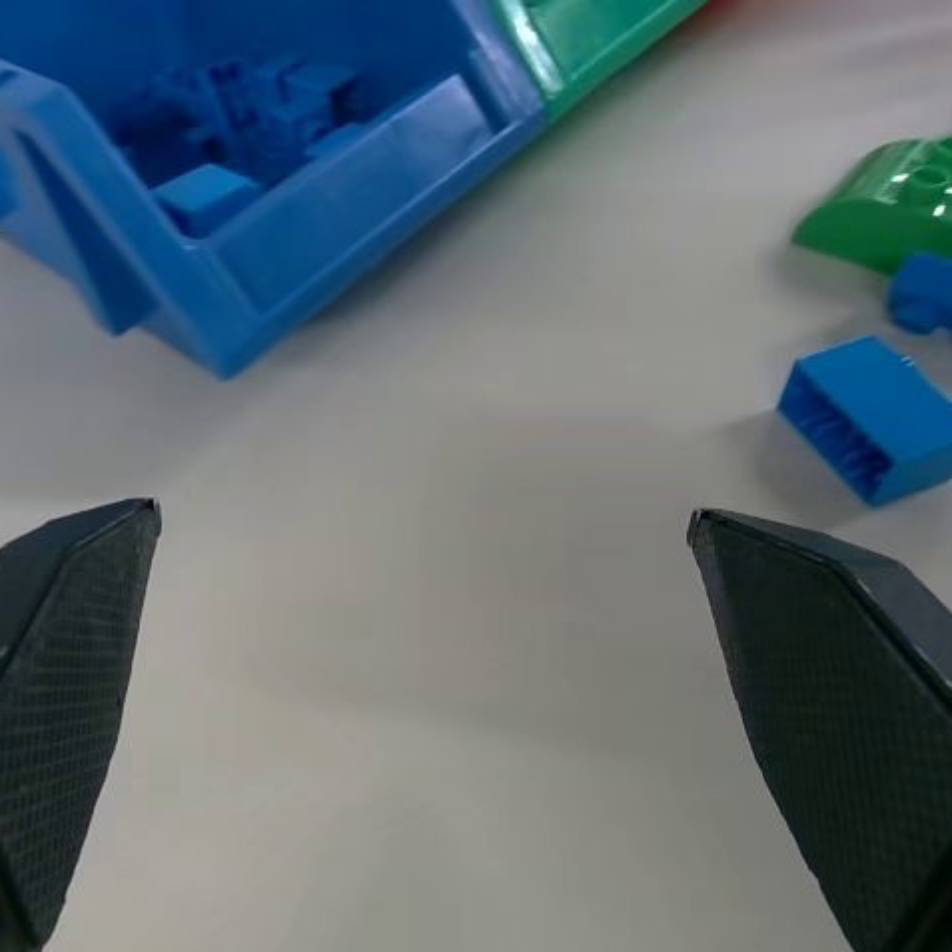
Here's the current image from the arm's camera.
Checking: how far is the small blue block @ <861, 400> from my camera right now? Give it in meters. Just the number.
0.159
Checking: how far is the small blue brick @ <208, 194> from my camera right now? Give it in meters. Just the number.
0.183
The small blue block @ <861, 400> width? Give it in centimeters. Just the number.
2.5
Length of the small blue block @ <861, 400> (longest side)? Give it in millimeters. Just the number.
36
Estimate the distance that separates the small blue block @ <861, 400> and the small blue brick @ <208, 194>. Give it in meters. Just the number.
0.149
